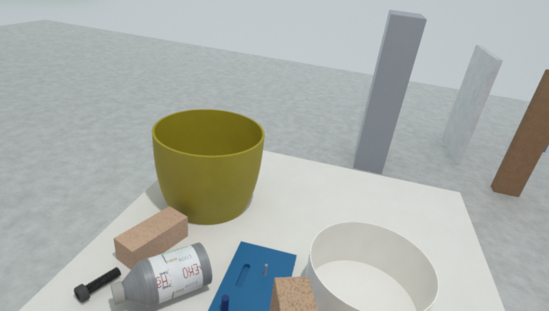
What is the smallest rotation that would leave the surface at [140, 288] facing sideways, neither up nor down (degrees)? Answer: 29
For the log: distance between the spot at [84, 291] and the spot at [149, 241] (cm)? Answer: 11.1
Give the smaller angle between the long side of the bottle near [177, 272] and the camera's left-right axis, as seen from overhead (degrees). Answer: 32
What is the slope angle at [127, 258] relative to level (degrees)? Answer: 90
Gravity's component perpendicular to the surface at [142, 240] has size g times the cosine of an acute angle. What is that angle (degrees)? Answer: 2
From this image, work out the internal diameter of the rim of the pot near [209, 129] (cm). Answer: 20.4
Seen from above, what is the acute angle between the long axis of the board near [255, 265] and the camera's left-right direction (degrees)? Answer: 77
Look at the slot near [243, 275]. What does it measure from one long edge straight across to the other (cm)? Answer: 1.2
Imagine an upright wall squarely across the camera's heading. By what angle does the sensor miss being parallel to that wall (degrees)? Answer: 29
